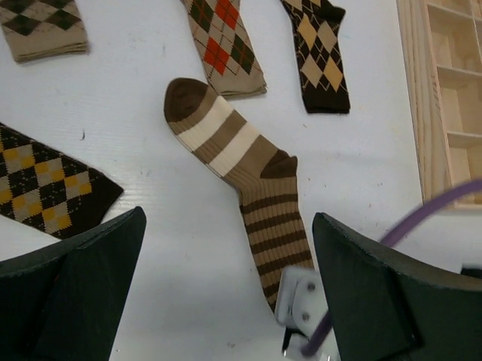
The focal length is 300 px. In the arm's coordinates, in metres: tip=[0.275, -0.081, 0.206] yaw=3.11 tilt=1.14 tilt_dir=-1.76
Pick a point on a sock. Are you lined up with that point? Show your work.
Sock: at (233, 71)
Going straight down, the gripper lands at: (176, 235)
Error right in the picture ≈ 0.056 m
Error up in the picture ≈ 0.208 m
Picture right, in the arm's axes = (cos(yaw), sin(yaw)) = (cos(3.11), sin(3.11)) = (-1.000, 0.032)
Picture up, in the arm's axes = (-sin(yaw), cos(yaw)) = (-0.032, -1.000)
Move = error right * picture right + error up * picture up = 0.056 * (-1.000, 0.032) + 0.208 * (-0.032, -1.000) = (-0.063, -0.206) m
Goal = tip + move = (0.275, -0.081) + (-0.063, -0.206) = (0.212, -0.287) m
Distance to move = sqrt((-0.063)^2 + (-0.206)^2) = 0.215 m
Lined up (within 0.02 m)? 0.215 >= 0.02, so no
